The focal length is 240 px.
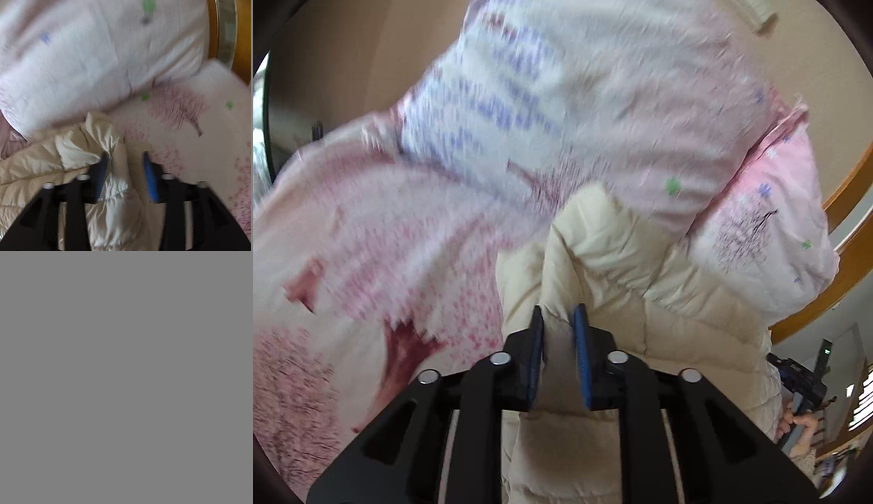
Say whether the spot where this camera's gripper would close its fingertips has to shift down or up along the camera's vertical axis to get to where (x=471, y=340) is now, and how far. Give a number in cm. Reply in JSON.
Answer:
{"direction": "down", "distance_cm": 2.4}

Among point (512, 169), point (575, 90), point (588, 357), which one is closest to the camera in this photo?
point (588, 357)

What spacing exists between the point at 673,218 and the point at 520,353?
0.237 metres

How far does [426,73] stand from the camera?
0.569ft

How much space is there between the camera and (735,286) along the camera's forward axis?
328 mm

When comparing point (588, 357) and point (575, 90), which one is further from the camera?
point (575, 90)

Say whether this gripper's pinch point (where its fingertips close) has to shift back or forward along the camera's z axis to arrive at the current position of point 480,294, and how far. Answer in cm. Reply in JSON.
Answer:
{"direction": "forward", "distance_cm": 4.0}

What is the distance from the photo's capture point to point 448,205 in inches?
7.99

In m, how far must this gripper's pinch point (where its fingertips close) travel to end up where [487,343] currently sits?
0.062

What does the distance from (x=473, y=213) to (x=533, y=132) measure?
0.302 feet

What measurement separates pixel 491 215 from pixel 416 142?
11.4cm

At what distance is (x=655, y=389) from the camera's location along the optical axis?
0.200 ft

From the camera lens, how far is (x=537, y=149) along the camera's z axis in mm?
194

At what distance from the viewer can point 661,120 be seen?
0.190m

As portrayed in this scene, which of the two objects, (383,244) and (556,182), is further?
(556,182)

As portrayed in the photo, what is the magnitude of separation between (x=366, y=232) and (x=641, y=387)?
8.02 inches

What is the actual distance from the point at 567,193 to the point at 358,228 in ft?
0.621

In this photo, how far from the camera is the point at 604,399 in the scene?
2.58 inches

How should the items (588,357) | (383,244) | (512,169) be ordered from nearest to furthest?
(588,357)
(383,244)
(512,169)

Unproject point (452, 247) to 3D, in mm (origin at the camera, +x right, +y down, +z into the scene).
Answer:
(-90, -5, 180)

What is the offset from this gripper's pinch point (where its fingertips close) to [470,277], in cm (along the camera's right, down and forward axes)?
(-7.0, -1.7, 4.4)

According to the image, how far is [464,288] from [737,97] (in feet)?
1.122

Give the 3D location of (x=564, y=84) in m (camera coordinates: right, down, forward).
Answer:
(0.002, -0.144, 0.168)

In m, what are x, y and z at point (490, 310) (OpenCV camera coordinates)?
(-0.053, 0.042, 0.168)

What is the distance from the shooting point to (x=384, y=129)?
18.5 centimetres

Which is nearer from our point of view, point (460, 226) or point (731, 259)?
point (460, 226)

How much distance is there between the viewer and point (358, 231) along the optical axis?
5.40 inches
